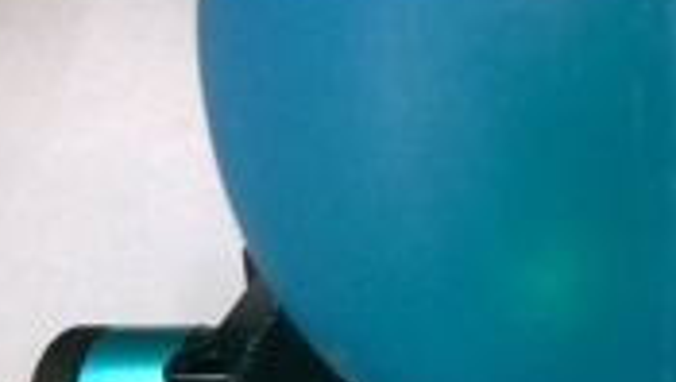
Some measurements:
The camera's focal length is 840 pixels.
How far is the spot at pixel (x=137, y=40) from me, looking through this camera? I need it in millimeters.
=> around 284 mm
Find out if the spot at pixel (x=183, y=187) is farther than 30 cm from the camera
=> nope
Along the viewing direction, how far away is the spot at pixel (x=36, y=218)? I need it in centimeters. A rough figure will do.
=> around 25 cm
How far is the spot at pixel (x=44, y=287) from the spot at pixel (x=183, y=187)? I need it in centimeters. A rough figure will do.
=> around 4 cm
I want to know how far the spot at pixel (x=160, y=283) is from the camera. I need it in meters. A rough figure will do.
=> around 0.23 m
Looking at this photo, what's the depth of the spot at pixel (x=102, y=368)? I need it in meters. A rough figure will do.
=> around 0.08 m
